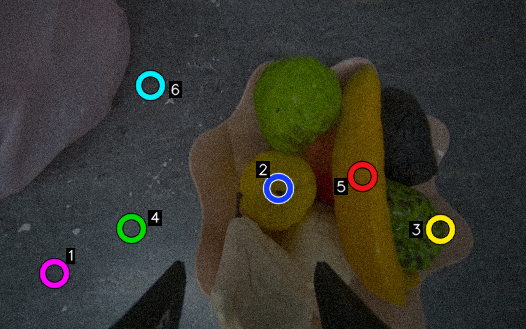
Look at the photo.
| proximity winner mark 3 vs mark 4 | mark 3 |
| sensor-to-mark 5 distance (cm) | 12.6 |
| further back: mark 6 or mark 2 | mark 6 |
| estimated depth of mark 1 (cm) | 19.1 |
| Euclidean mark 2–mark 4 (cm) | 17.2 |
